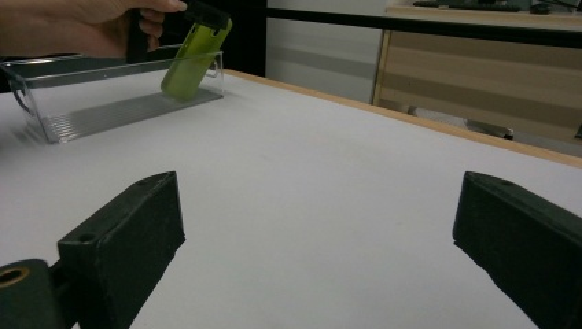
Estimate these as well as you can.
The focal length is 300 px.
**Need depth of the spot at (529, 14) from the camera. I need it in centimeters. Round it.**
111

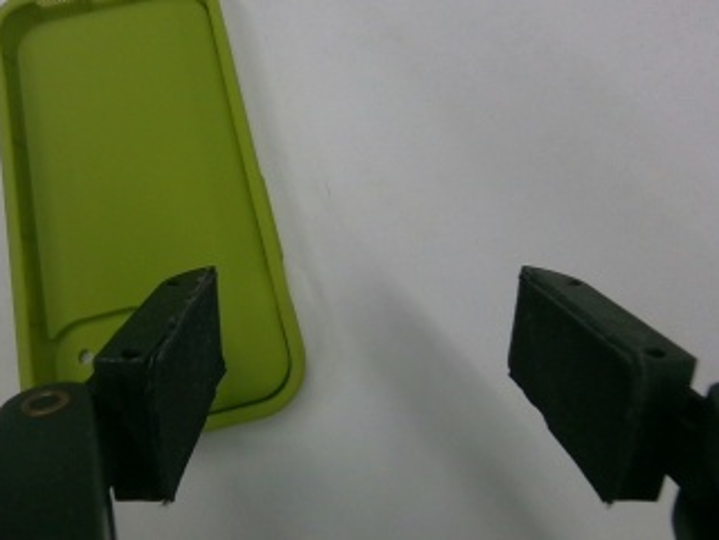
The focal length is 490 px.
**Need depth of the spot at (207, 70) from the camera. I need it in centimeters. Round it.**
16

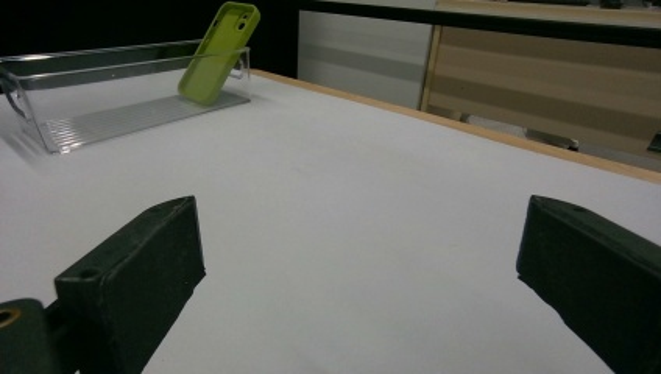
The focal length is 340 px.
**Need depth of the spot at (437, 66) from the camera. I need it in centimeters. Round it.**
147

